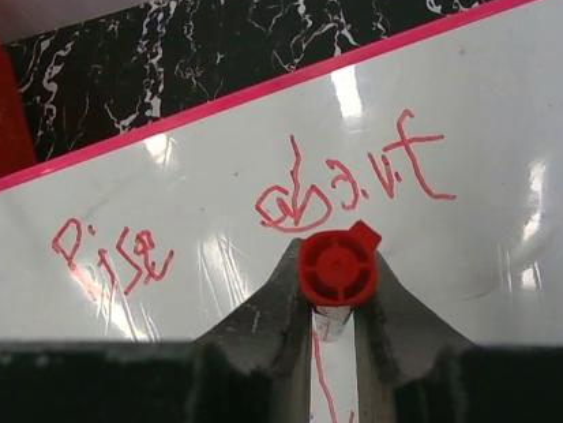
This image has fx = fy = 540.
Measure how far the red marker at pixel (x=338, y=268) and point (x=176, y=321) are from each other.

Around 18.5 centimetres, point to point.

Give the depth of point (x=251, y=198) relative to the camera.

It's 25.5 centimetres away.

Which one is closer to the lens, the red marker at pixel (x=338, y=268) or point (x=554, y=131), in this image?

Going with the red marker at pixel (x=338, y=268).

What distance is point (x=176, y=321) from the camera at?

27.2 centimetres.

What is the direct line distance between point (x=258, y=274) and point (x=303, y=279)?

Somewhere around 15.8 centimetres.

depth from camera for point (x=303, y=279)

That's 10.4 centimetres.

